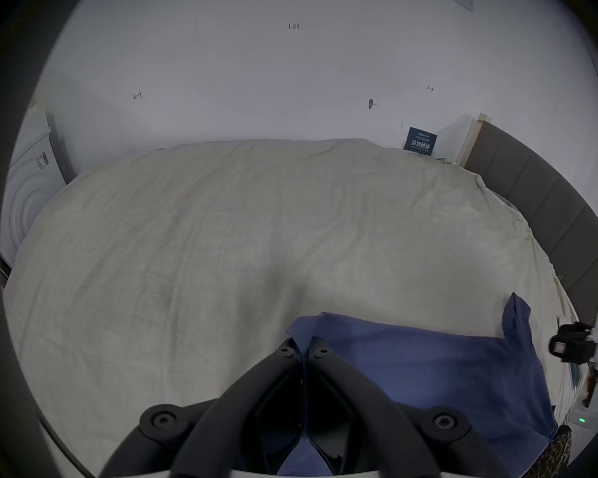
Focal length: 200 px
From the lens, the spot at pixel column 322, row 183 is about 47.2 centimetres away.
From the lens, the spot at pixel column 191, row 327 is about 21.5 centimetres away.
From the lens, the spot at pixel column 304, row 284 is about 27.5 centimetres away.
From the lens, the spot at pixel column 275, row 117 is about 72.1 centimetres away.
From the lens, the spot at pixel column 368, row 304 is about 25.9 centimetres away.
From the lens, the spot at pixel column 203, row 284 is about 25.9 centimetres away.
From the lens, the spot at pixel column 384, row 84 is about 62.5 centimetres away.
